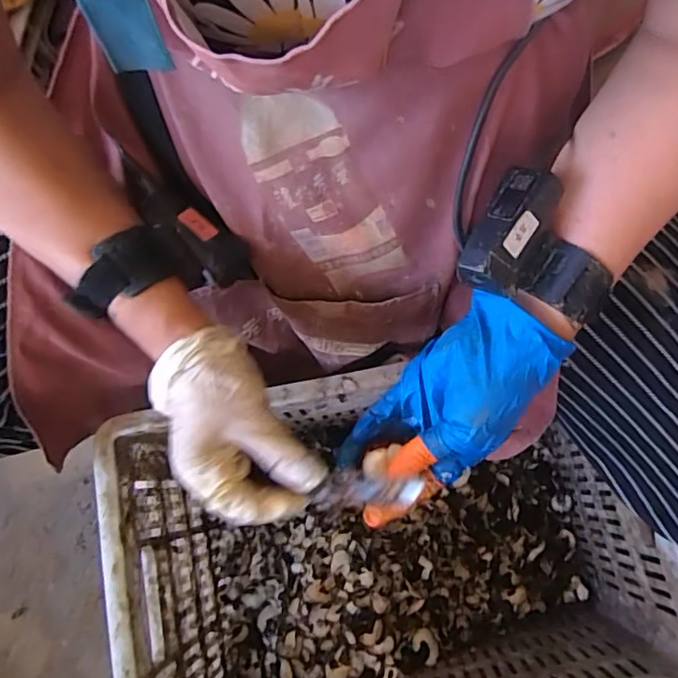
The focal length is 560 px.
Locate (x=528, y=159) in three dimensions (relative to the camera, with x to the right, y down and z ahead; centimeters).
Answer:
(12.3, -11.4, 35.1)

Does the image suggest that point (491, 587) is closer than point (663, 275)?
No

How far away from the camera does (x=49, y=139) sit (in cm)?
33.1

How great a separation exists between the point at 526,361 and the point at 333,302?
15.9cm

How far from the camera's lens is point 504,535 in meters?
0.667

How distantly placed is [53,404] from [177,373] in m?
0.189

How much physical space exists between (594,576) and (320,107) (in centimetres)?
60.1

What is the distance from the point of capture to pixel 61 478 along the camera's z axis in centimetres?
75.7

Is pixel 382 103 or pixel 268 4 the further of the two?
pixel 382 103

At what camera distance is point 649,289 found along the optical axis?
1.211 feet

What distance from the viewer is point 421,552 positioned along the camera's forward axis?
60.2 centimetres

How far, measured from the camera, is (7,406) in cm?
45.2

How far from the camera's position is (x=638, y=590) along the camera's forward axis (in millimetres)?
504

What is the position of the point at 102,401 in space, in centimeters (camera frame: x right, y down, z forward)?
(-20.4, 5.6, 51.4)

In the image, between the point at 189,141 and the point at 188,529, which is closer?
the point at 189,141

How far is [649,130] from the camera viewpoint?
0.286 metres

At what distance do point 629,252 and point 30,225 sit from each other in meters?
0.336

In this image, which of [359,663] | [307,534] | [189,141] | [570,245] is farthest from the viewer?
[307,534]

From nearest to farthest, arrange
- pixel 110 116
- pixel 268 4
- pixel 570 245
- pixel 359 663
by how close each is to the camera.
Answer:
pixel 268 4 → pixel 570 245 → pixel 110 116 → pixel 359 663

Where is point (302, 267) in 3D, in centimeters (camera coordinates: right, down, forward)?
(-2.3, -4.9, 40.0)

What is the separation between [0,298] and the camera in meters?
0.409

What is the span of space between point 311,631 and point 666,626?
349 mm

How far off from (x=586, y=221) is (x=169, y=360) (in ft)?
0.816
